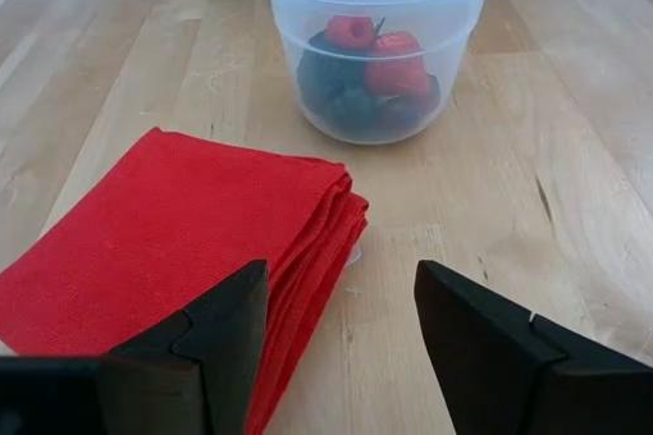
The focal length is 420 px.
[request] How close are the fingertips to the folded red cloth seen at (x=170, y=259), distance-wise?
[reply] 2.7 inches.
